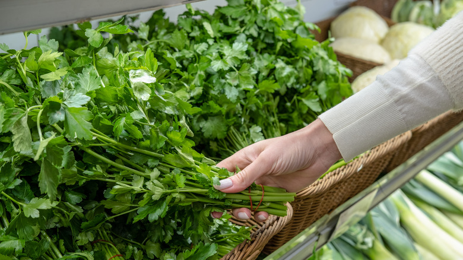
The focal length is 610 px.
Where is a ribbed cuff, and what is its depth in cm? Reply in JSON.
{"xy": [387, 107], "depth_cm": 82.9}
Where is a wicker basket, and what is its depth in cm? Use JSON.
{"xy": [337, 188], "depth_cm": 99.1}
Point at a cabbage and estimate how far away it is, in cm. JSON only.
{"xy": [361, 49], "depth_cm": 141.0}
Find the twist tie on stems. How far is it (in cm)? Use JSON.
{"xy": [259, 202], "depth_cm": 78.7}
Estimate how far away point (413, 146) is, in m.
1.17
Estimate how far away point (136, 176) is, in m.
0.72
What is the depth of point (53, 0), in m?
0.62
